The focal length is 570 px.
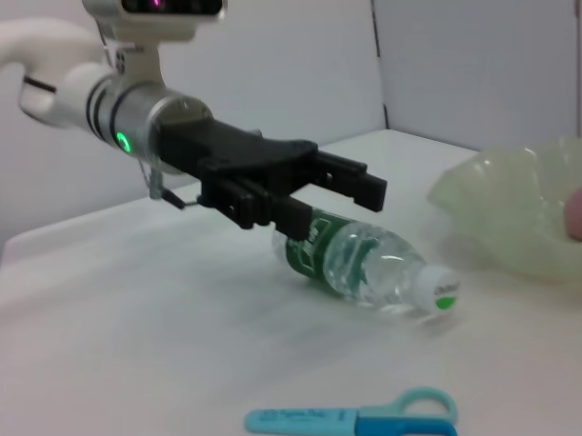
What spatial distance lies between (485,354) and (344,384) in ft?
0.30

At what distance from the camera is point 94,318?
521 millimetres

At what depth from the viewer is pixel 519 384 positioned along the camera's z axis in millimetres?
342

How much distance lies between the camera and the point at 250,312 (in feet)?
1.57

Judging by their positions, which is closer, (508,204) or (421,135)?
(508,204)

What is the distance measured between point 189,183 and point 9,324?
14.87 inches

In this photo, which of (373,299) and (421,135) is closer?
(373,299)

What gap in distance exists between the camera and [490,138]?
0.72m

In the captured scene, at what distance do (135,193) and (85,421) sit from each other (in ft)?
1.66

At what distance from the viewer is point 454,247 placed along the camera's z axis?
0.52 metres

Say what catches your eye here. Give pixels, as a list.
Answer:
- water bottle [369,265]

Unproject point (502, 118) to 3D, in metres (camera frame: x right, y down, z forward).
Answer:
(0.252, -0.119, 0.690)

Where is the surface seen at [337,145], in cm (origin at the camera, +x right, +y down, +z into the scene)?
(7.4, -11.6, 91.7)

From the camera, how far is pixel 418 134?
88.0 cm

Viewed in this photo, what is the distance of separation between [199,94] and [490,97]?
15.86 inches

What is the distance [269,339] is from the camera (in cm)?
43.6

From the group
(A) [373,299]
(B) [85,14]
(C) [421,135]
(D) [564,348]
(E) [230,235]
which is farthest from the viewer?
(C) [421,135]

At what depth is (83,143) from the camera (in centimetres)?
81.0
